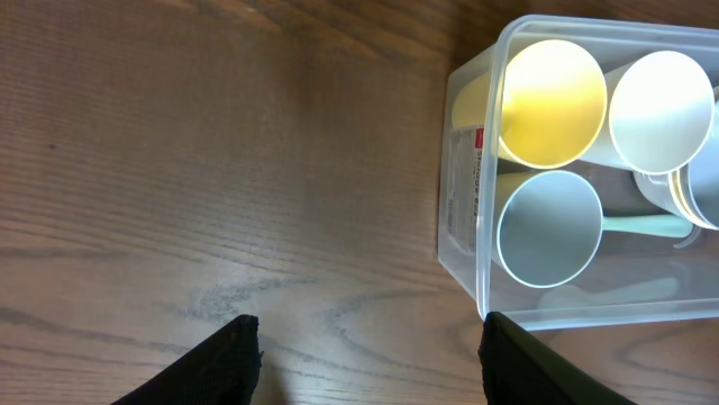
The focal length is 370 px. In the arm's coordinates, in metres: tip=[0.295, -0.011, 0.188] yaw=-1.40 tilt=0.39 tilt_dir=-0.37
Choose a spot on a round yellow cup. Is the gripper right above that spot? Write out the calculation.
Round yellow cup: pixel (555, 88)
Spot straight below the gripper: (309, 213)
Gap right in the picture ≈ 0.165 m
Gap up in the picture ≈ 0.093 m
Picture right, in the arm's axes = (cos(yaw), sin(yaw)) = (cos(-1.40), sin(-1.40)) = (0.170, -0.985)
Picture up, in the arm's axes = (-sin(yaw), cos(yaw)) = (0.985, 0.170)
Move = gap right × picture right + gap up × picture up = 0.165 × (0.170, -0.985) + 0.093 × (0.985, 0.170) = (0.120, -0.147) m
New position = tip + move = (0.295, -0.011) + (0.120, -0.147) = (0.415, -0.158) m
Distance to move = √(0.120² + (-0.147)²) = 0.190 m
Lined up (within 0.02 m)? 0.190 ≥ 0.02, so no
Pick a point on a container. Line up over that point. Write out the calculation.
Container: pixel (649, 275)
Spot straight below the gripper: (309, 213)
Gap right in the picture ≈ 0.333 m
Gap up in the picture ≈ -0.069 m
Picture right, in the arm's axes = (cos(yaw), sin(yaw)) = (cos(-1.40), sin(-1.40)) = (0.170, -0.985)
Picture up, in the arm's axes = (-sin(yaw), cos(yaw)) = (0.985, 0.170)
Move = gap right × picture right + gap up × picture up = 0.333 × (0.170, -0.985) + (-0.069) × (0.985, 0.170) = (-0.011, -0.340) m
New position = tip + move = (0.295, -0.011) + (-0.011, -0.340) = (0.284, -0.351) m
Distance to move = √((-0.011)² + (-0.340)²) = 0.340 m
Already lined up (within 0.02 m)? 0.340 ≥ 0.02, so no
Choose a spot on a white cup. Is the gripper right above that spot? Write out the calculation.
White cup: pixel (653, 136)
Spot straight below the gripper: (309, 213)
Gap right in the picture ≈ 0.227 m
Gap up in the picture ≈ 0.060 m
Picture right, in the arm's axes = (cos(yaw), sin(yaw)) = (cos(-1.40), sin(-1.40)) = (0.170, -0.985)
Picture up, in the arm's axes = (-sin(yaw), cos(yaw)) = (0.985, 0.170)
Move = gap right × picture right + gap up × picture up = 0.227 × (0.170, -0.985) + 0.060 × (0.985, 0.170) = (0.098, -0.213) m
New position = tip + move = (0.295, -0.011) + (0.098, -0.213) = (0.393, -0.224) m
Distance to move = √(0.098² + (-0.213)²) = 0.234 m
Lined up (within 0.02 m)? 0.234 ≥ 0.02, so no
